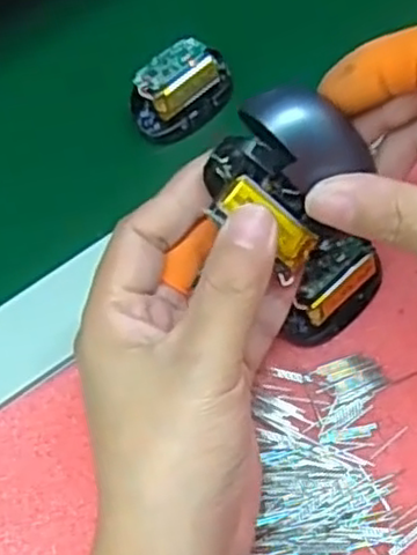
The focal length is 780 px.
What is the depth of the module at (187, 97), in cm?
38.0
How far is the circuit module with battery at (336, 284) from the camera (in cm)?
32.8
